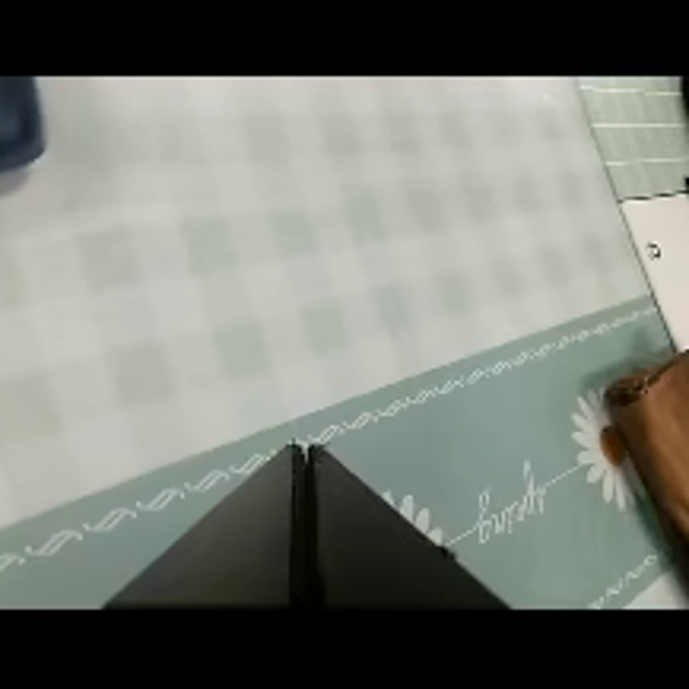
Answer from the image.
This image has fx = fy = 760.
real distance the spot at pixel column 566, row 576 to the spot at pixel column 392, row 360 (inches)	9.7
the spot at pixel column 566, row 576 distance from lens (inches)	25.9
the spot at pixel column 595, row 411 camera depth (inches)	29.4
